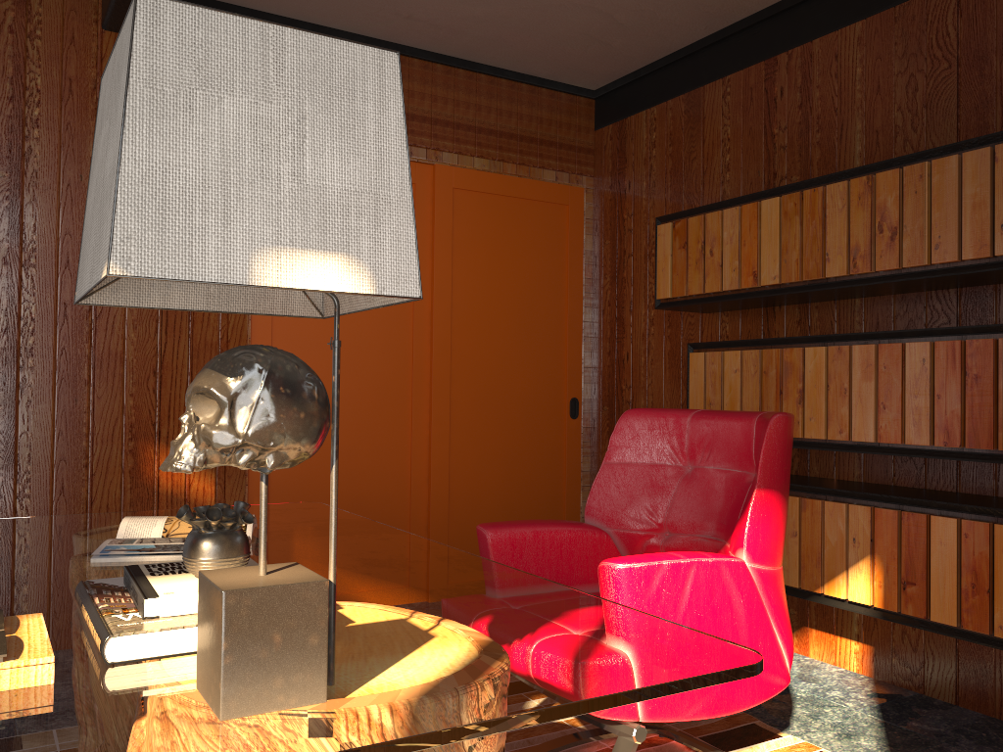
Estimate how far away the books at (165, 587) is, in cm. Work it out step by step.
Edge pixels: (124, 584), (198, 584)
True span ≈ 11.5 cm
Span in pixels = 198 - 124 = 74 px
Focal length ≈ 870 px
Distance from the camera = focal length × true span / span in pixels = 870 × 11.5 / 74 = 135.2 cm
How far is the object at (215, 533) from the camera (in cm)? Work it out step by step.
Edge pixels: (177, 517), (254, 517)
True span ≈ 11.9 cm
Span in pixels = 254 - 177 = 77 px
Distance from the camera = focal length × true span / span in pixels = 870 × 11.9 / 77 = 134.5 cm
